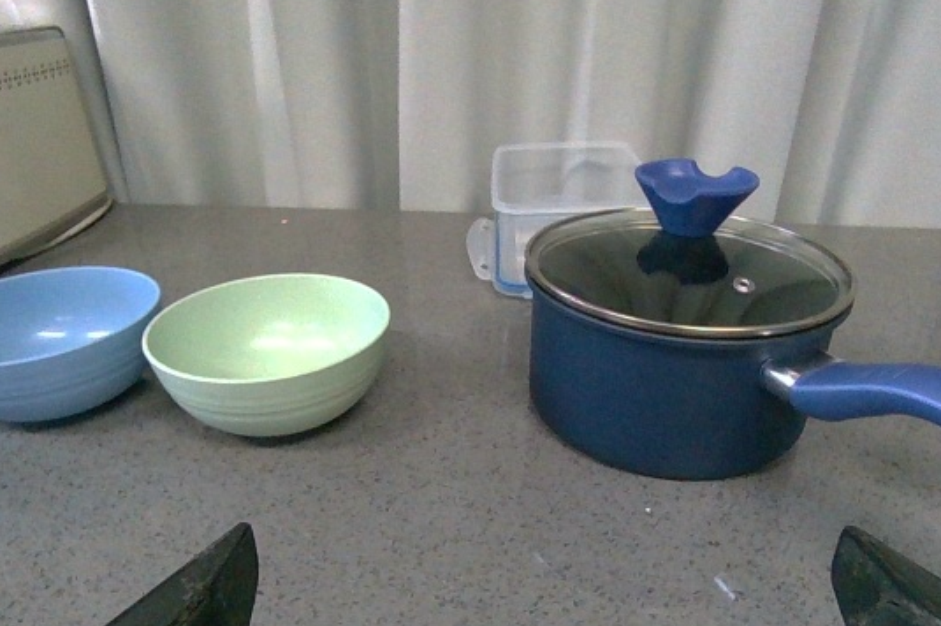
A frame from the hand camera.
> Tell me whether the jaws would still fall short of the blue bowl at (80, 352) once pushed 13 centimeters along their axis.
yep
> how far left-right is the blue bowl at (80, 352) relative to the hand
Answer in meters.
0.218 meters left
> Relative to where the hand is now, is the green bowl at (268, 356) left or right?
left
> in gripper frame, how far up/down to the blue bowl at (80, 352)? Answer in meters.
0.100 meters down
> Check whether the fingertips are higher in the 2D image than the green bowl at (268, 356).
nope
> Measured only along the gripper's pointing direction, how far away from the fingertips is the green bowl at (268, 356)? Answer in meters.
0.321 meters
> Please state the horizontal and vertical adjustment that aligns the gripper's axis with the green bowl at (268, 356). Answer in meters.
0.140 meters left / 0.138 meters down
